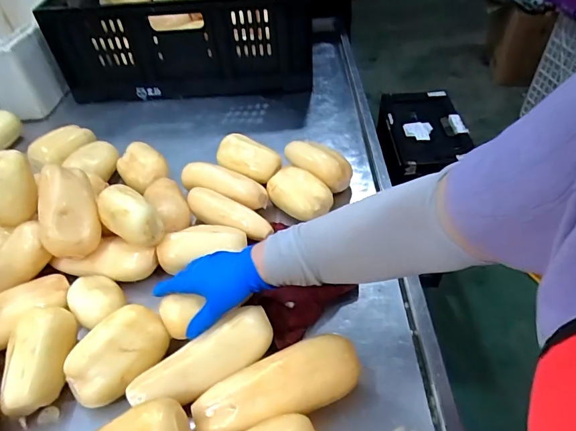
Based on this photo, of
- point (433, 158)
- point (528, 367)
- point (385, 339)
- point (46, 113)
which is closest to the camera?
point (385, 339)

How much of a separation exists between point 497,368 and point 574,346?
1424 mm

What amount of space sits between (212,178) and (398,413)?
1.485 feet

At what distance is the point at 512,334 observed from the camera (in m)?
1.427

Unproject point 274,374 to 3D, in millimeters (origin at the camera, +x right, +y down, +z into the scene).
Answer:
(-15, 178, 457)

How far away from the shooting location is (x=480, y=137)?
83.38 inches

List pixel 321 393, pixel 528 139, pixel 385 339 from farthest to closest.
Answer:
1. pixel 385 339
2. pixel 321 393
3. pixel 528 139

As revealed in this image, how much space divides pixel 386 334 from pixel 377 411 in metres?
0.097

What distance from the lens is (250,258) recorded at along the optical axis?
487mm

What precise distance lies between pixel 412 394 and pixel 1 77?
3.479 ft

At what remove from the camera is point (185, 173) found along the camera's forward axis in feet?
2.418

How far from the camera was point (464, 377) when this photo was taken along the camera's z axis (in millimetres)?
1432

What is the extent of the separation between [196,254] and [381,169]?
40.4cm

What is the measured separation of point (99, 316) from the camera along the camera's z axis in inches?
21.42

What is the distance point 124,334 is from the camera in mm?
502

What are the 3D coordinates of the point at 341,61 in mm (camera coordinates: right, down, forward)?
(143, -415, 1100)

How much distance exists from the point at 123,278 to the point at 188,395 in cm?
23.0

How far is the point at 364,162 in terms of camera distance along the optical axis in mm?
823

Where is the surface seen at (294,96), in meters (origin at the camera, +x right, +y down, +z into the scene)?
(0.016, -0.301, 1.029)

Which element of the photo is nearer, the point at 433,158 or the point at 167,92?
the point at 167,92

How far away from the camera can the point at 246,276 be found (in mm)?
487

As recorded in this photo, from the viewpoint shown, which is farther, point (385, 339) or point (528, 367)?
point (528, 367)

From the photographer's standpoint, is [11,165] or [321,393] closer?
[321,393]
